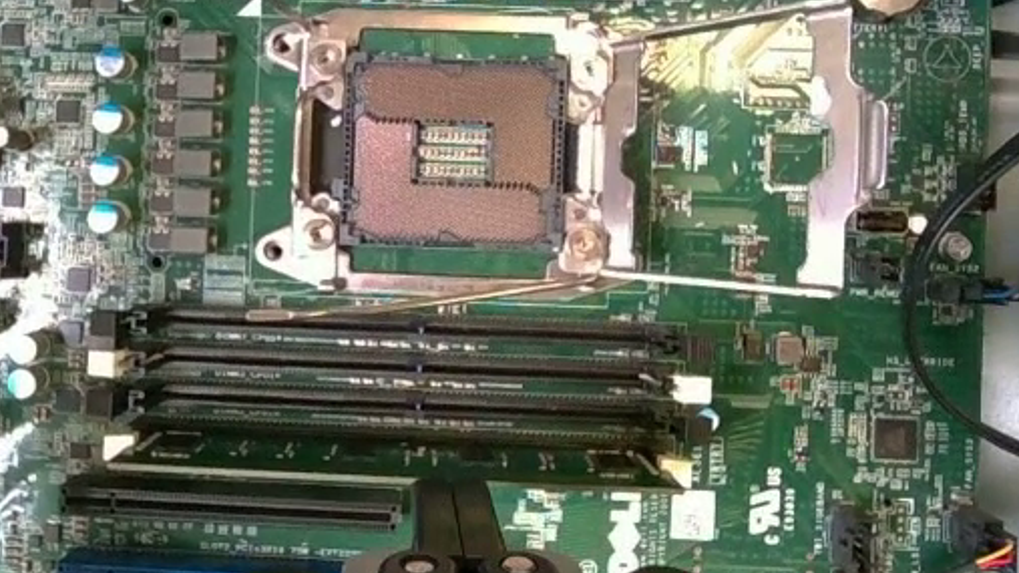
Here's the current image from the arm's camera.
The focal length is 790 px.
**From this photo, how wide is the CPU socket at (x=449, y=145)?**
7.3 centimeters

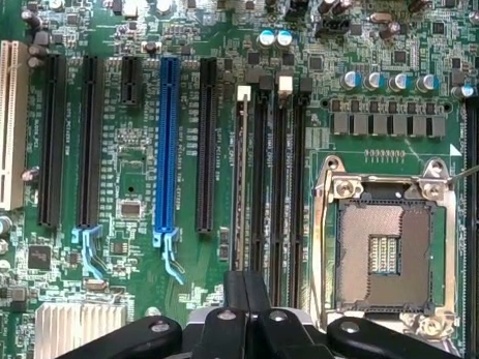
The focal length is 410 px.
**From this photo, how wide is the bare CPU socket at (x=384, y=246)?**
4.9 centimeters

